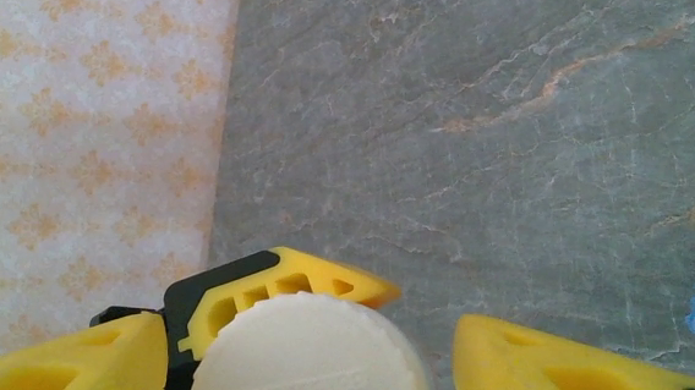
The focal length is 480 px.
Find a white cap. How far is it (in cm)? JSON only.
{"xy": [310, 375], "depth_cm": 8.3}
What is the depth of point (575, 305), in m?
0.296
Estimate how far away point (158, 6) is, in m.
0.657
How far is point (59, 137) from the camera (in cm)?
59.6
